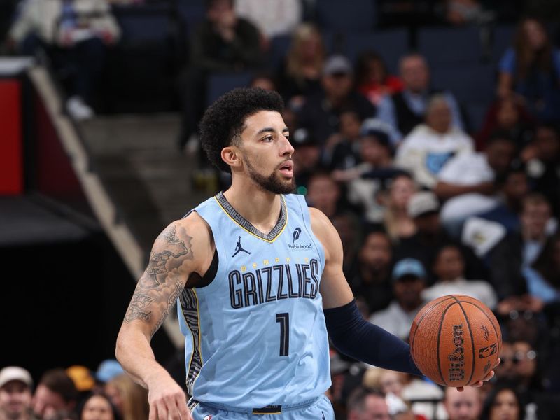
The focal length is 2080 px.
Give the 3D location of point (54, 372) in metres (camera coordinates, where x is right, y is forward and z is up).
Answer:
(-1.58, 14.58, -1.14)

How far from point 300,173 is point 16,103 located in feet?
17.0

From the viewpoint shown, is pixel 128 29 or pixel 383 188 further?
pixel 128 29

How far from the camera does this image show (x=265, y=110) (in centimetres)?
776

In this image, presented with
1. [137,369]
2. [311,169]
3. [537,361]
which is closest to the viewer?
[137,369]

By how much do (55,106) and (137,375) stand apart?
13760mm

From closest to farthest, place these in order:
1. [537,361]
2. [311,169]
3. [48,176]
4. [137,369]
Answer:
[137,369] → [537,361] → [311,169] → [48,176]

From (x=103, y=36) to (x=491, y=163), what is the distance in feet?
16.7

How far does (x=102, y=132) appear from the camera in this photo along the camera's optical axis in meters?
20.8

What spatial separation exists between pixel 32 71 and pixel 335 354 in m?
7.43

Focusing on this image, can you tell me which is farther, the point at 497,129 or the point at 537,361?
the point at 497,129

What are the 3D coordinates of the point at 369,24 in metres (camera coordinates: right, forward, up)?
(0.97, 22.64, 2.02)

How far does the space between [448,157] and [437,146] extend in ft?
0.47

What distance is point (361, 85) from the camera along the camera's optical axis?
20109mm

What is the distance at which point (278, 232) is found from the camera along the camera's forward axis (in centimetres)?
779

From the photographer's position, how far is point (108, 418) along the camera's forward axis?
1332cm

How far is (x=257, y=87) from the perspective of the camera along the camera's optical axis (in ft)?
26.2

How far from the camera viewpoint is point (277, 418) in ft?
24.6

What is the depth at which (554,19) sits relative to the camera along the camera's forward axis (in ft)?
77.7

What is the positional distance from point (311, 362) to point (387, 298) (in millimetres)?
7886

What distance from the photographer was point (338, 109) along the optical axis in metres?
18.9

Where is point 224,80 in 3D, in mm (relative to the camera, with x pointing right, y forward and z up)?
(-517, 19312, 1201)

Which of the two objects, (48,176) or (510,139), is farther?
(48,176)
